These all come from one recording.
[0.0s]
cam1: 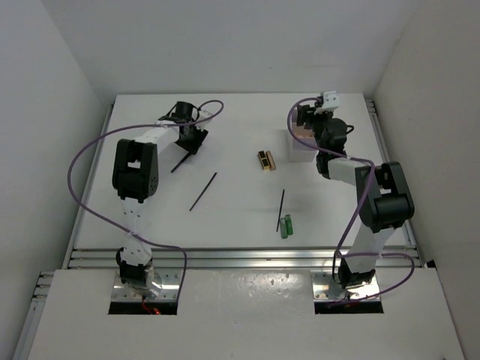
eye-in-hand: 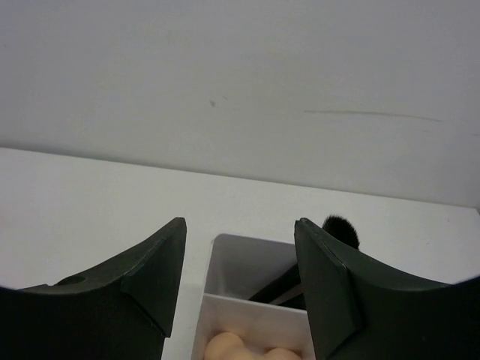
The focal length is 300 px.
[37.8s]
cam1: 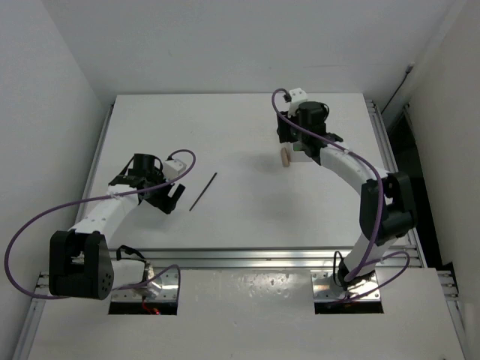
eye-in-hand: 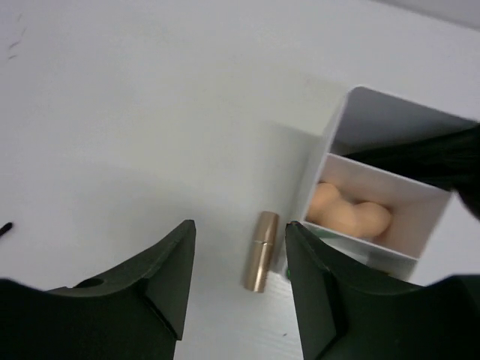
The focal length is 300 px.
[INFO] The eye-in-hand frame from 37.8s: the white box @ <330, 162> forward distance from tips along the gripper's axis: 77 mm
